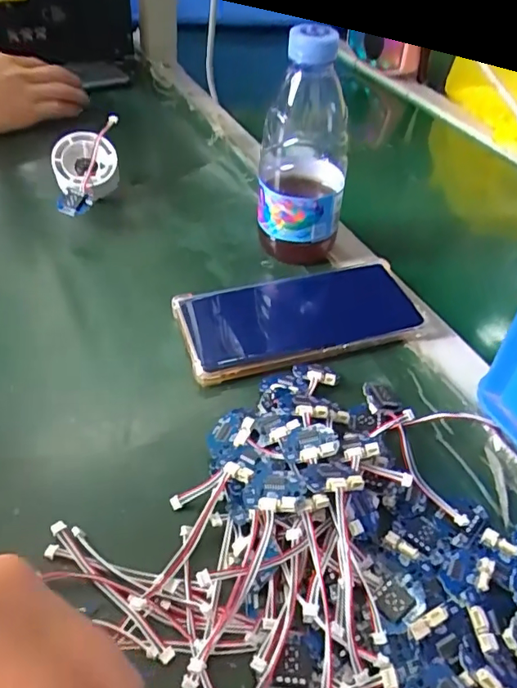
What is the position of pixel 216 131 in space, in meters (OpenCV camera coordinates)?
(-0.044, -0.224, 0.560)

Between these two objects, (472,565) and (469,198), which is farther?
(469,198)

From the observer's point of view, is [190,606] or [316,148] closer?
[190,606]

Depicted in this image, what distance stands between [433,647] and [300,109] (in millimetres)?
329

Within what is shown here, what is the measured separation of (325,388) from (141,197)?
266 mm

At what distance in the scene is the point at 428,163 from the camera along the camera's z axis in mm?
937

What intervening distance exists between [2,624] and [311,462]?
16.8cm

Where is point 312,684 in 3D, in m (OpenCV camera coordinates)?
(0.022, 0.142, 0.222)

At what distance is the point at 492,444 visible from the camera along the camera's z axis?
308 millimetres

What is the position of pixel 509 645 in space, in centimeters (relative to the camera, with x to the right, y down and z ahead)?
(10.9, 13.1, 23.1)

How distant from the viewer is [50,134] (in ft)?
1.772

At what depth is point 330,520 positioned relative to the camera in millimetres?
258

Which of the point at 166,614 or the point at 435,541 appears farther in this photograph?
the point at 435,541

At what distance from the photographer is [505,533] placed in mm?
276

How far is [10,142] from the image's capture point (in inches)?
20.71

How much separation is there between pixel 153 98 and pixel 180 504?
522mm

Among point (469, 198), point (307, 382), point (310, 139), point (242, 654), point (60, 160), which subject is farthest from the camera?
point (469, 198)

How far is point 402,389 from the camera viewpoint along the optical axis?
0.340m

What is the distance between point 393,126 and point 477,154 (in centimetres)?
18.6

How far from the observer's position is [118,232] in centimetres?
45.3

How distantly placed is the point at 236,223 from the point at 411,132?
0.559 meters

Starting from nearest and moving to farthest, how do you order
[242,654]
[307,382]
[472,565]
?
1. [242,654]
2. [472,565]
3. [307,382]

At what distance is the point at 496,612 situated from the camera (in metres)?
0.241
